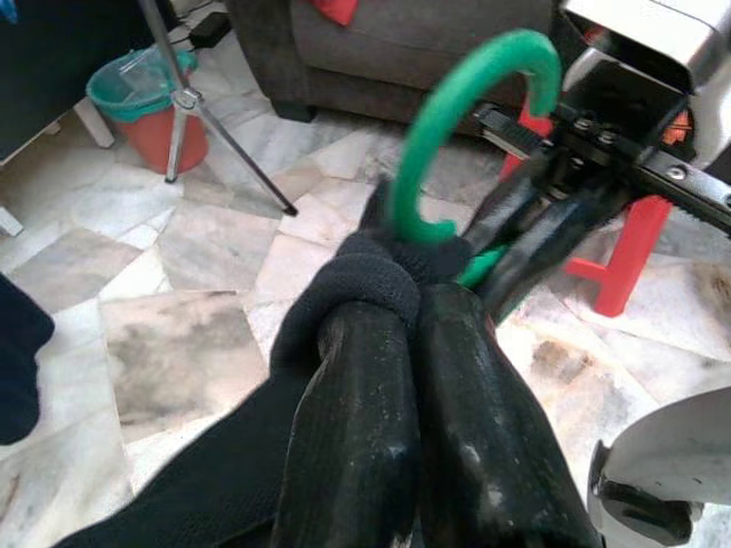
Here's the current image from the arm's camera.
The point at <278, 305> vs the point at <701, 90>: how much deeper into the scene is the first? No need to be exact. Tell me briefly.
35 inches farther.
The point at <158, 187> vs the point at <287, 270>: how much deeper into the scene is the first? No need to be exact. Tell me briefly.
8 inches farther.
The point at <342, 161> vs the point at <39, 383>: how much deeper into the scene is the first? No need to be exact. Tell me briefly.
13 inches farther.
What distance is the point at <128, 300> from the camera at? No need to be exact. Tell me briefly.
About 41 inches from the camera.
